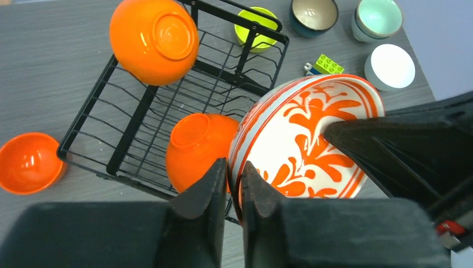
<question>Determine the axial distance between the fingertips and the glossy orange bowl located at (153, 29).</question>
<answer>Approximately 0.185 metres.</answer>
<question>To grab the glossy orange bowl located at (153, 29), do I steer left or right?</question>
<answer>Left.</answer>
